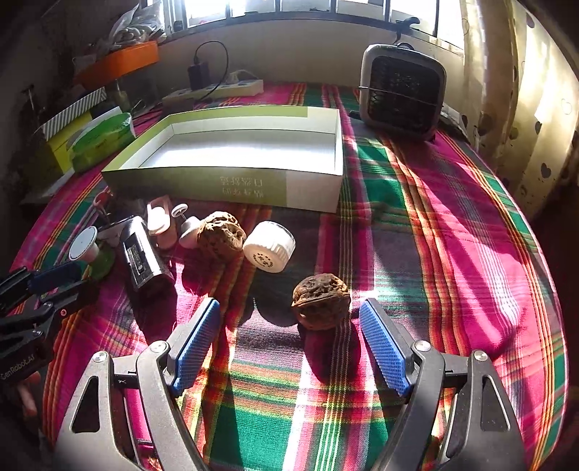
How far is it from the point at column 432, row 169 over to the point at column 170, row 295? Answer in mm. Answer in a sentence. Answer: The vector from the point at column 432, row 169 to the point at column 170, row 295 has a length of 294 mm.
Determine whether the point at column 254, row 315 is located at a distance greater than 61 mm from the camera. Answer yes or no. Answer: yes
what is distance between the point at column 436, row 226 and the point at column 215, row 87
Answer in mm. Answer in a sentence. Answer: Going straight from the point at column 436, row 226 to the point at column 215, row 87 covers 490 mm.
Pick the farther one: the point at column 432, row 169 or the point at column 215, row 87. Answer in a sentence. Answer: When the point at column 432, row 169 and the point at column 215, row 87 are compared by camera distance, the farther is the point at column 215, row 87.
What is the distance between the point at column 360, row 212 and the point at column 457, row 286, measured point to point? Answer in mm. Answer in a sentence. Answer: The straight-line distance between the point at column 360, row 212 and the point at column 457, row 286 is 96 mm.
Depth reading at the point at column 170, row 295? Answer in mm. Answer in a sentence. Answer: The depth of the point at column 170, row 295 is 128 mm.
